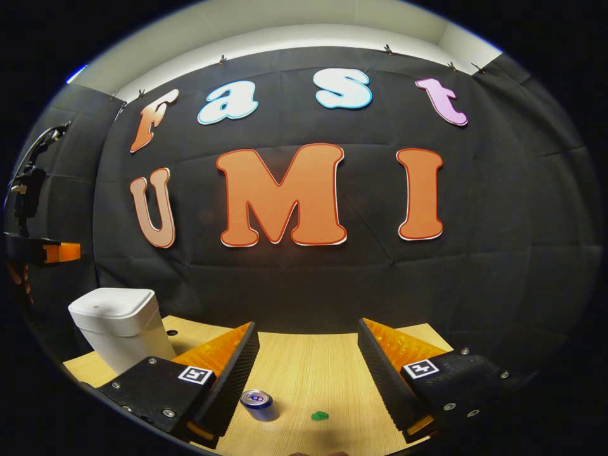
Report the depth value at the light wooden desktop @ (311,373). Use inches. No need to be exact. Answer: 16
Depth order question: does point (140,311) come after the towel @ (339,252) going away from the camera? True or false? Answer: Not in view.
